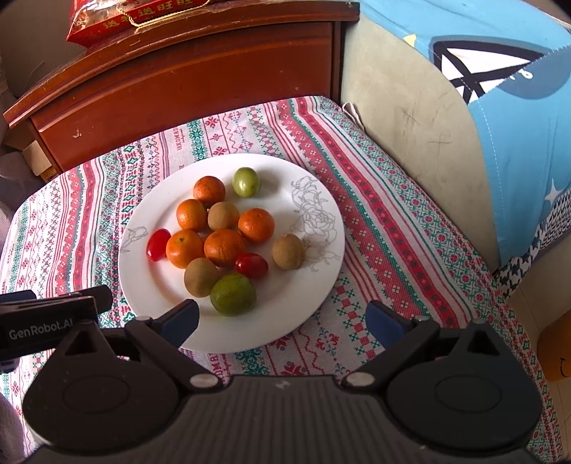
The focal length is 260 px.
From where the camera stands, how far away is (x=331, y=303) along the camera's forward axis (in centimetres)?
19.8

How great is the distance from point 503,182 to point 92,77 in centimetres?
42.8

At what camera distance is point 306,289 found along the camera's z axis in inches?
7.72

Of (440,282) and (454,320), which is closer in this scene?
(454,320)

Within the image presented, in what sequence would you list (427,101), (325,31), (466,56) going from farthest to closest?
(325,31) → (427,101) → (466,56)

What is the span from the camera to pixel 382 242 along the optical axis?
223mm

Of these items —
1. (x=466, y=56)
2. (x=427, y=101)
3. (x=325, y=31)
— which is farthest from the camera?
(x=325, y=31)

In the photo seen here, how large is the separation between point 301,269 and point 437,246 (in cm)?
12.6

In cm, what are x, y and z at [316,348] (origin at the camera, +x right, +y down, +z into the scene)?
(2.5, 7.9, 18.0)

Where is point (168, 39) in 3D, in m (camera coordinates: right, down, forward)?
(-0.125, -0.222, 0.211)

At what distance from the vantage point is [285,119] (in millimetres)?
337

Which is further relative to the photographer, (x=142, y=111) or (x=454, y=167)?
(x=142, y=111)

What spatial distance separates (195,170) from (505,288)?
15.68 inches

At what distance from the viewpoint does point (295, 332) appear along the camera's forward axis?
0.621 feet

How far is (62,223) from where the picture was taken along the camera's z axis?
0.264 metres

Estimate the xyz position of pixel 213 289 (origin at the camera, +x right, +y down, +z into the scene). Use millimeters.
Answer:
(-48, 35, 182)

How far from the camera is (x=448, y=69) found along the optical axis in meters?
0.160

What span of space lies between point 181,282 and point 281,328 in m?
0.093

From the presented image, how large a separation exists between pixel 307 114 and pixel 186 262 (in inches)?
10.43

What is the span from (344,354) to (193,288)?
12.0 centimetres

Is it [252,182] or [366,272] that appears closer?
[366,272]

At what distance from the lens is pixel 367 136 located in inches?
12.07

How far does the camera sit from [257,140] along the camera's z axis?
12.28 inches
